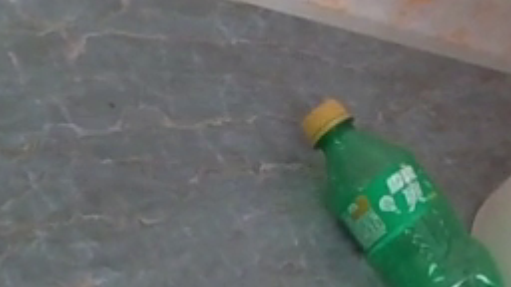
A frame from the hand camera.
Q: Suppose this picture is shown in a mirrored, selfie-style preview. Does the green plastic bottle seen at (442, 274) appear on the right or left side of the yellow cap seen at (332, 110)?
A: left
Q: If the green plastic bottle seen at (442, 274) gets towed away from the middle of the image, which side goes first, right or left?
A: right
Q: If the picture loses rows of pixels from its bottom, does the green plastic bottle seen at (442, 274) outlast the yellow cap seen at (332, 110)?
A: no
